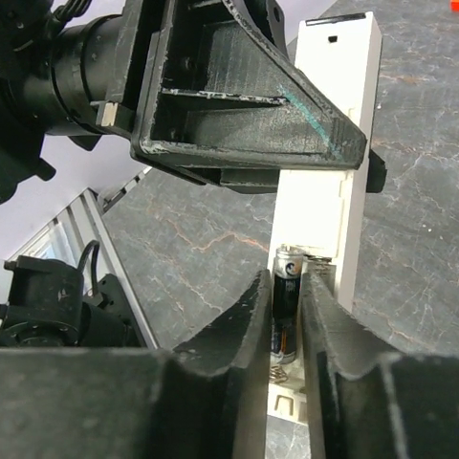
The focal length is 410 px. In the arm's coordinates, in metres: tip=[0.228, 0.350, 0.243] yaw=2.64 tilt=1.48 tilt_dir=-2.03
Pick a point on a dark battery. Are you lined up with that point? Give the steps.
Dark battery: pixel (286, 273)
Spot straight below the gripper: (409, 398)
Gap right in the picture ≈ 0.002 m
Gap up in the picture ≈ -0.002 m
Picture right, in the arm's axes = (cos(yaw), sin(yaw)) = (cos(2.64), sin(2.64)) = (-0.877, 0.481)
Picture up, in the arm's axes = (-sin(yaw), cos(yaw)) = (-0.481, -0.877)
Move = gap right × picture right + gap up × picture up = 0.002 × (-0.877, 0.481) + (-0.002) × (-0.481, -0.877) = (-0.001, 0.003) m
New position = tip + move = (0.228, 0.350) + (-0.001, 0.003) = (0.227, 0.353) m
Distance to move = √((-0.001)² + 0.003²) = 0.003 m
Lined up (within 0.02 m)? 0.003 < 0.02, so yes
